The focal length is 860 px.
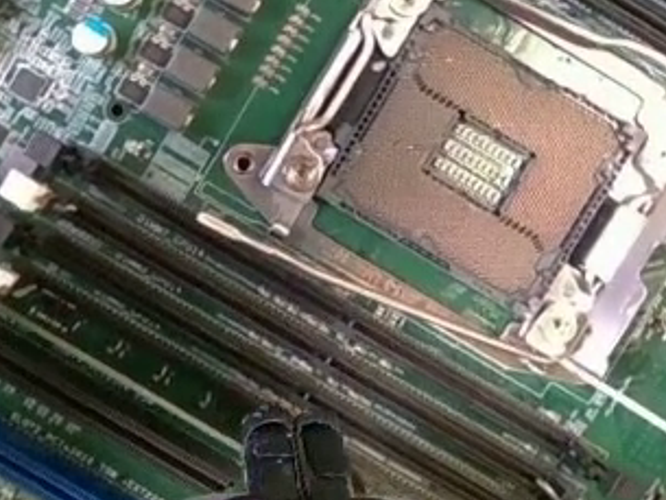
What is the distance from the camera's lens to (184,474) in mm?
203

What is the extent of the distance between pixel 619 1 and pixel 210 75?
96 millimetres

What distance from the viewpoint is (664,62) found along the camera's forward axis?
20.4cm

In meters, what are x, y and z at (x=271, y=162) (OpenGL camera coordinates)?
(-0.014, 0.020, -0.199)

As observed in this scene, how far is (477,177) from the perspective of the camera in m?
0.209

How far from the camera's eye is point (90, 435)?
20.7 cm

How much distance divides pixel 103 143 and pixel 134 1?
1.34 inches

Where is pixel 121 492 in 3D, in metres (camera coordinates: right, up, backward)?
(-0.052, -0.059, -0.208)

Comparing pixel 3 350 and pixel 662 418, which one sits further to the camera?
pixel 662 418

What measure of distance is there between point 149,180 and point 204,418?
0.192ft

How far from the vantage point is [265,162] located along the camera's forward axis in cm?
20.2

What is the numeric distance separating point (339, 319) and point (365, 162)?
37mm

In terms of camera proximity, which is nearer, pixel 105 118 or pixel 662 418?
pixel 105 118

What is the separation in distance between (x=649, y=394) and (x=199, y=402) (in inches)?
4.26

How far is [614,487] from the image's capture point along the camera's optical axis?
7.88 inches

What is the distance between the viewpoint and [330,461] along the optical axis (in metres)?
0.138

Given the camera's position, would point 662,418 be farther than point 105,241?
Yes

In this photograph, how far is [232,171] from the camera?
0.660 ft

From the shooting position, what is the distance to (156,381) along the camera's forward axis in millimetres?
204

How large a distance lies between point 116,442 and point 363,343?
6.2 centimetres

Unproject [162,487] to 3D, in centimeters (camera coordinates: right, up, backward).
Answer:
(-4.2, -5.8, -21.1)
